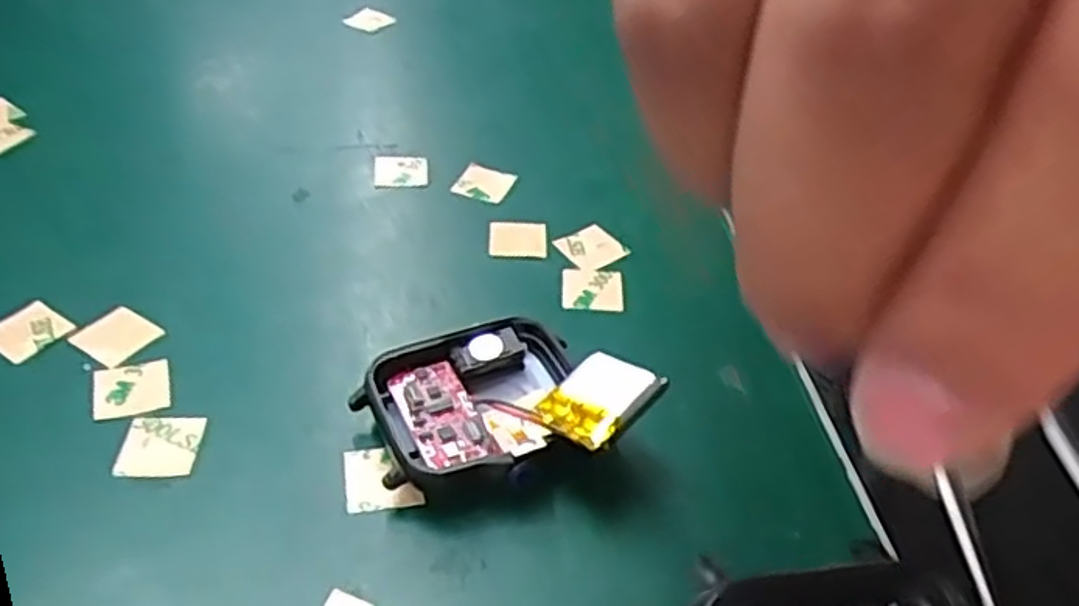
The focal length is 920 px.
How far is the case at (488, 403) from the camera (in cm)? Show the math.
Edges: (382, 441), (667, 379)
Physical size ≈ 6.1 cm
Size in the image = √((667 - 382)² + (441 - 379)²) = 292 px
Depth = focal length · physical size / size in the image = 920 · 6.1 / 292 = 19.2 cm
